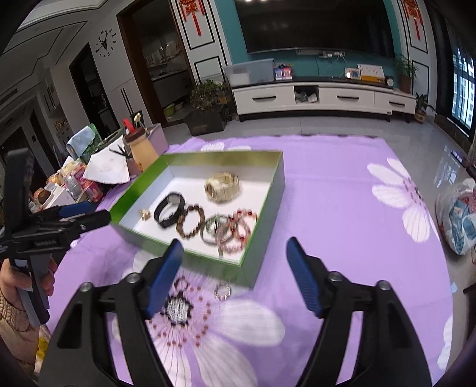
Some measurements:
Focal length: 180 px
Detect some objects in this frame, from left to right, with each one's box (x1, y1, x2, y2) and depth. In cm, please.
- green box: [110, 150, 285, 287], 33.9 cm
- beige bottle: [124, 128, 159, 172], 44.0 cm
- gold jewelry piece: [139, 209, 151, 221], 34.4 cm
- black smart band: [154, 192, 185, 229], 35.0 cm
- brown bead bracelet: [176, 204, 205, 239], 30.3 cm
- green potted plant: [184, 79, 225, 136], 183.0 cm
- silver ring: [200, 213, 234, 246], 30.1 cm
- gold jewelry piece: [205, 172, 240, 203], 31.5 cm
- silver ring: [214, 282, 231, 301], 21.1 cm
- pink bead bracelet: [215, 217, 251, 256], 27.6 cm
- white tv cabinet: [232, 78, 416, 122], 160.8 cm

